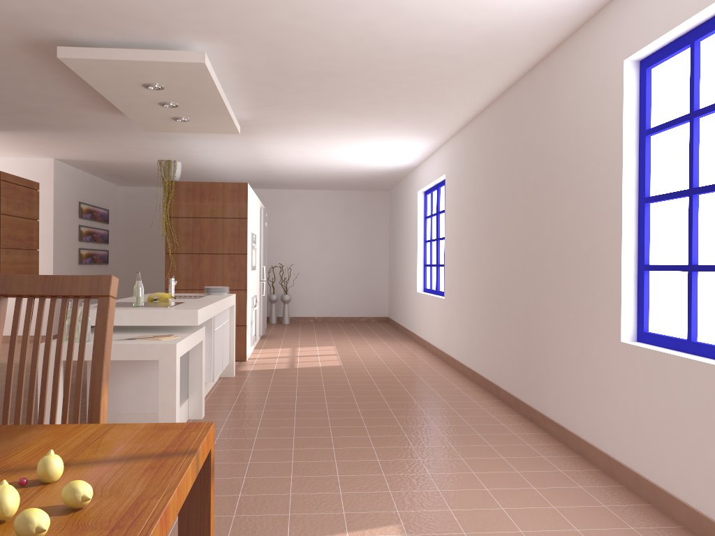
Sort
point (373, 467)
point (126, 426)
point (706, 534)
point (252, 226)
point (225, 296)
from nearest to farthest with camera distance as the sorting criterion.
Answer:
1. point (126, 426)
2. point (706, 534)
3. point (373, 467)
4. point (225, 296)
5. point (252, 226)

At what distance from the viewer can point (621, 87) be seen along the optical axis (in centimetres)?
317

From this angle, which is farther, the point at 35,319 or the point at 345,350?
the point at 35,319

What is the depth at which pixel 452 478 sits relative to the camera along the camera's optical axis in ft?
10.4

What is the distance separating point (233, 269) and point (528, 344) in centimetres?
362

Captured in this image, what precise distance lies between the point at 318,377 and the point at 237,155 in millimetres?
3475

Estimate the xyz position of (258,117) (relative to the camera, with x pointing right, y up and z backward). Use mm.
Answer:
(-949, 1445, -5945)

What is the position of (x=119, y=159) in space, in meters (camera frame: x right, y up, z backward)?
(-3.24, 1.48, -8.42)

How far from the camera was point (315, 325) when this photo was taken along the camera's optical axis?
1104 cm

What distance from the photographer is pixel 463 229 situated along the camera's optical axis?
20.7 feet

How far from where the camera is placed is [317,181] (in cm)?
1053

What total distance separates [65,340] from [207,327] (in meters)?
1.43

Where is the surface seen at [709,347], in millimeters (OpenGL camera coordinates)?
(1479, -336, -2600)

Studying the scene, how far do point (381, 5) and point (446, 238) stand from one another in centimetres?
393

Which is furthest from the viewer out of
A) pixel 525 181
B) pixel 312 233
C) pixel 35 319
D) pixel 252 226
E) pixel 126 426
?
pixel 312 233

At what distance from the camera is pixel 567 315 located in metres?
3.80

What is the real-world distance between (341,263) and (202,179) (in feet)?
9.94

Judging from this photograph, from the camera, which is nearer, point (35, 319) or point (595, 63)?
point (595, 63)

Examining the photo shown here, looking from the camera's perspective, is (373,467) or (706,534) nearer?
(706,534)

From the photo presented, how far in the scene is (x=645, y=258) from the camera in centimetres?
310

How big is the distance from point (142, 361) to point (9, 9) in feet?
7.08

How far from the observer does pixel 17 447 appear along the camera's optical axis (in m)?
1.18

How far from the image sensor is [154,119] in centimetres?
547
